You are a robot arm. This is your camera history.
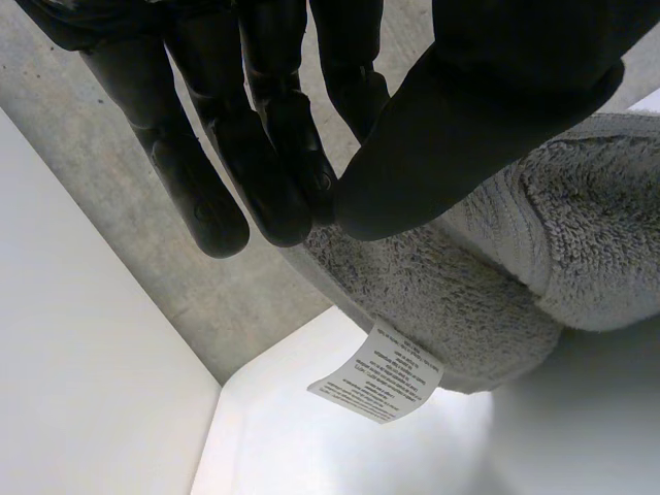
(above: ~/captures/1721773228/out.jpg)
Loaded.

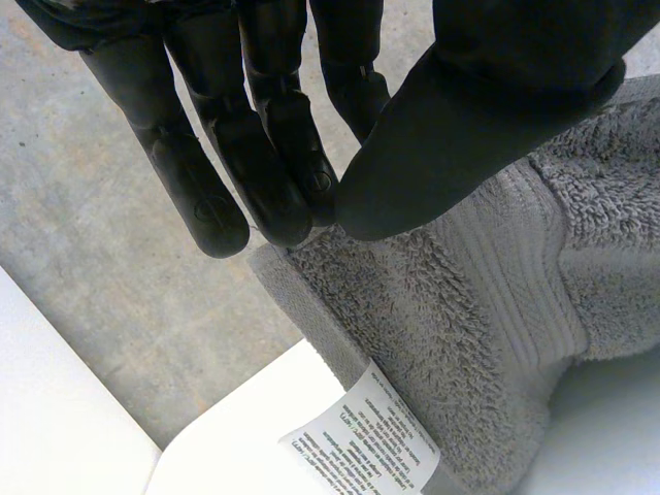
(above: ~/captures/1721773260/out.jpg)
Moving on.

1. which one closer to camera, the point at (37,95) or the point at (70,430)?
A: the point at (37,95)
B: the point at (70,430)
B
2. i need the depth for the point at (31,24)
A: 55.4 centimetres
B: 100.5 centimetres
A
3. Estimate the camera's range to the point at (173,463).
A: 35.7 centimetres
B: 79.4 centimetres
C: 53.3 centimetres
C
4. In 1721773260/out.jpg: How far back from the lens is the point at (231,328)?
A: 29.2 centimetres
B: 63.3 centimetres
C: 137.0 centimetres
B
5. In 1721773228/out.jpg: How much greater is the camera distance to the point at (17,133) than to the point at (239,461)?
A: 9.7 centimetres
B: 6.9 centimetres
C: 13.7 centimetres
C
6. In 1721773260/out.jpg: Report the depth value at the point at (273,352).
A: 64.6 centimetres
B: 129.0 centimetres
A
